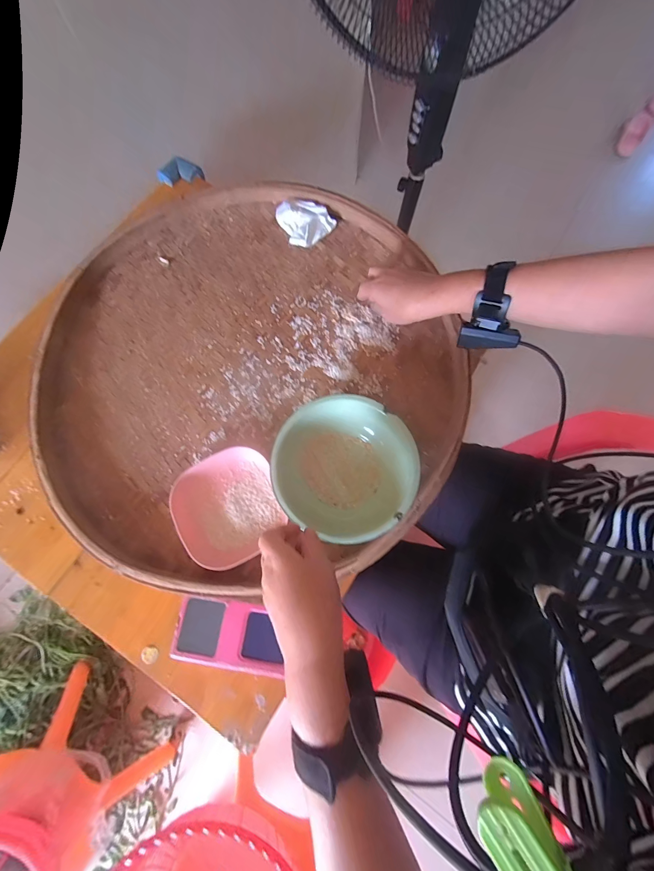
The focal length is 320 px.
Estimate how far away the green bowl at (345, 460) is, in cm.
44.5
